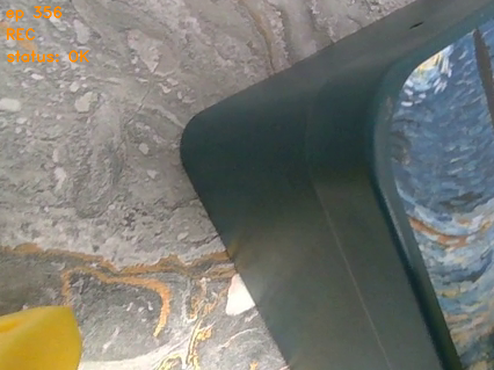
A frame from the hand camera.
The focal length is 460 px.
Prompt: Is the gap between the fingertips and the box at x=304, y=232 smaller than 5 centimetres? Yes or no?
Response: yes

